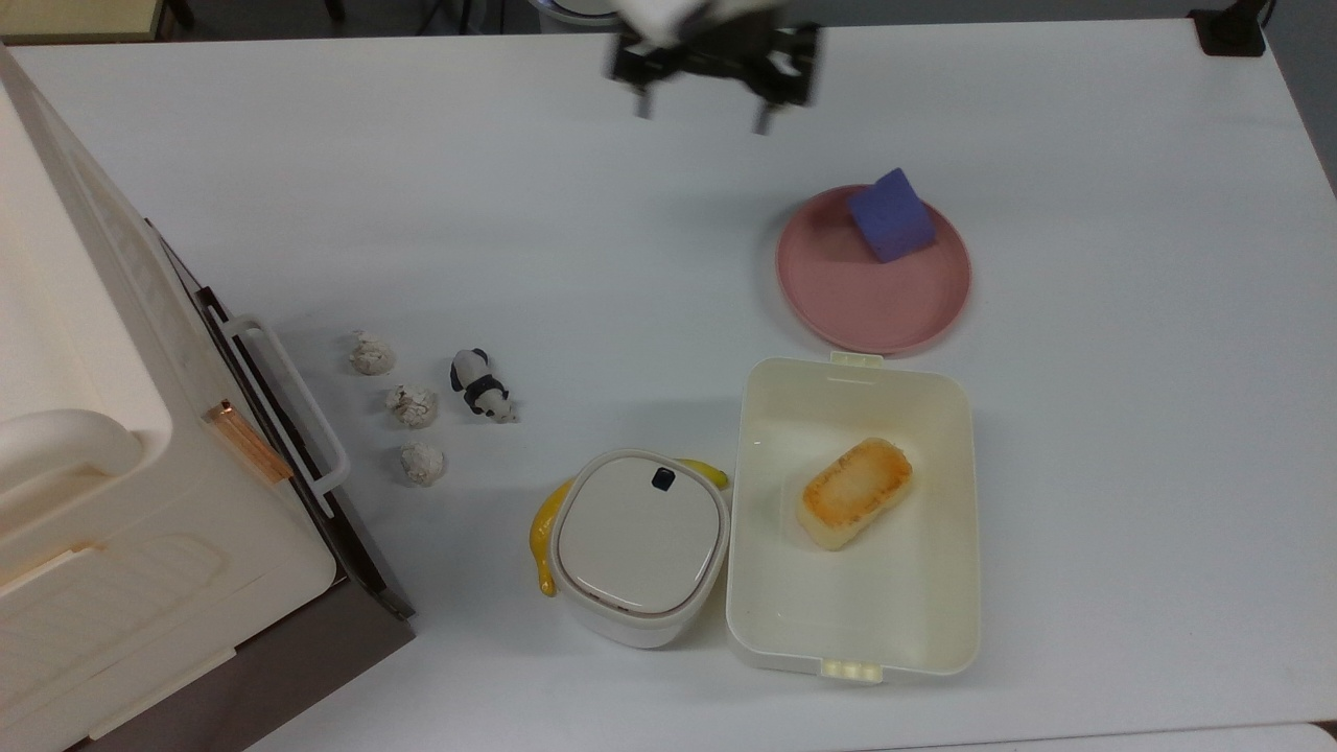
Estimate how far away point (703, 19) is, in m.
0.581
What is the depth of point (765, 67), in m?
0.668
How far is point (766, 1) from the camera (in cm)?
57.3
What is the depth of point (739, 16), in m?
0.575
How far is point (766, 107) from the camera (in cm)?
69.4
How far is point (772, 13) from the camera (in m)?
0.591
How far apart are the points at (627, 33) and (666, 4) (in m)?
0.120
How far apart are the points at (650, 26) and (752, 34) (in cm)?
9.5
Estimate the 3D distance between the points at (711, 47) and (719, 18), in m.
0.027
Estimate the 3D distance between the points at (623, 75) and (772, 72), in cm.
11.0
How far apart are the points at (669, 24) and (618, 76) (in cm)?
15.0
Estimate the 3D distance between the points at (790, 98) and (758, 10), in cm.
11.8
